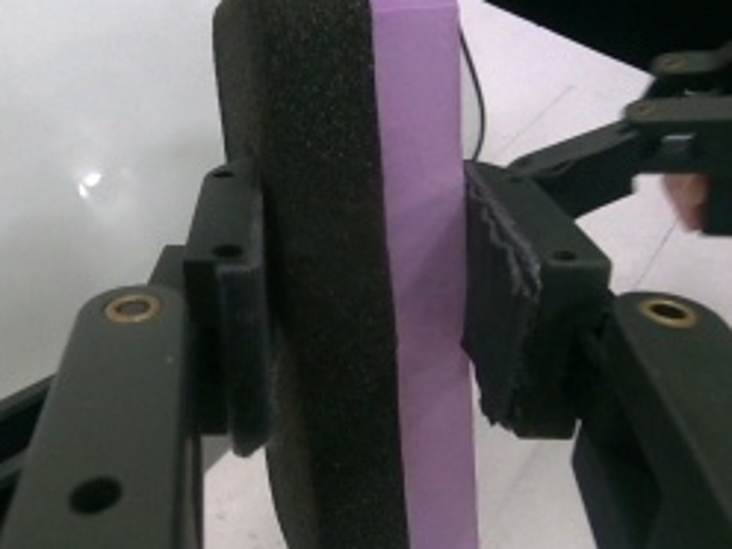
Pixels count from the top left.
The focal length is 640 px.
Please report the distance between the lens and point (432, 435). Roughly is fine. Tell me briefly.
The camera sees point (432, 435) at a depth of 4 inches.

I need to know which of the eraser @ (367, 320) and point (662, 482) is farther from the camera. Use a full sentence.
In this photo, of the eraser @ (367, 320) and point (662, 482), the more distant one is the eraser @ (367, 320).

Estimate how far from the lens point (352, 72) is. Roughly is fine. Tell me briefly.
The camera sees point (352, 72) at a depth of 4 inches.

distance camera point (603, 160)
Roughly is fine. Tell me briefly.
The camera's distance to point (603, 160) comes out to 7 inches.

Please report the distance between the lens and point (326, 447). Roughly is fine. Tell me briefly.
Point (326, 447) sits 4 inches from the camera.

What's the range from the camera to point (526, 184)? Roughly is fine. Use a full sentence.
Relative to the camera, point (526, 184) sits at a depth of 4 inches.

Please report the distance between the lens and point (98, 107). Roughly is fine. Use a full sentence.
The estimated depth of point (98, 107) from the camera is 7 inches.

